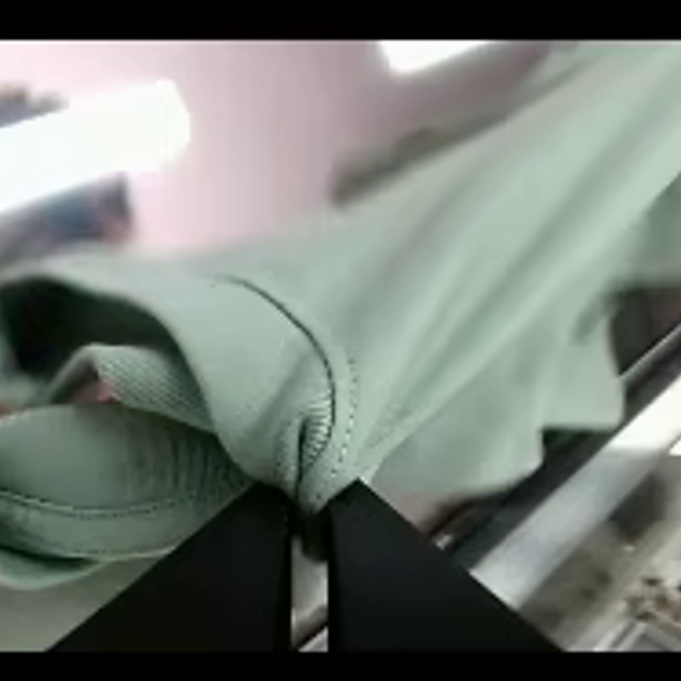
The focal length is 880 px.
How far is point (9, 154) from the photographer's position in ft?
1.364

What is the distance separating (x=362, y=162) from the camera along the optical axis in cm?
53.0

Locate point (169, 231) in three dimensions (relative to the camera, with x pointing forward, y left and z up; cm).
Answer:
(46.3, 9.1, 5.8)

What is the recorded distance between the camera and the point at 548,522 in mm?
581

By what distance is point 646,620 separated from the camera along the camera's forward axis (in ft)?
2.009

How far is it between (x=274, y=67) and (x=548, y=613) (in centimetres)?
38.4

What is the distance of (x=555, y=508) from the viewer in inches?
23.07

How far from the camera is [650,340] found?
25.79 inches

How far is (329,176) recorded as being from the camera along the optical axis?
0.516m

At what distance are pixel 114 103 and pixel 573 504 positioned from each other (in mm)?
388

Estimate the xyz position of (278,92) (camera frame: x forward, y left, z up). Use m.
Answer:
(0.504, 0.036, 0.142)

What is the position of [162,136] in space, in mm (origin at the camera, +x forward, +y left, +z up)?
(468, 96, 110)

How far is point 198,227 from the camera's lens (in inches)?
18.56

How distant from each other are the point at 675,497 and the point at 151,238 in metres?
0.444

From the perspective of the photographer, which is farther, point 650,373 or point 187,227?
point 650,373

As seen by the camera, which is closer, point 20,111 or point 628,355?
point 20,111

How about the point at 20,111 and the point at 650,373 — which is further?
the point at 650,373

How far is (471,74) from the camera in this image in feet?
1.928

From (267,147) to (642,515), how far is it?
37.9cm

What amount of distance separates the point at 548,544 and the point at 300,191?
282mm

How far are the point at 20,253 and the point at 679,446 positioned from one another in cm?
49.0
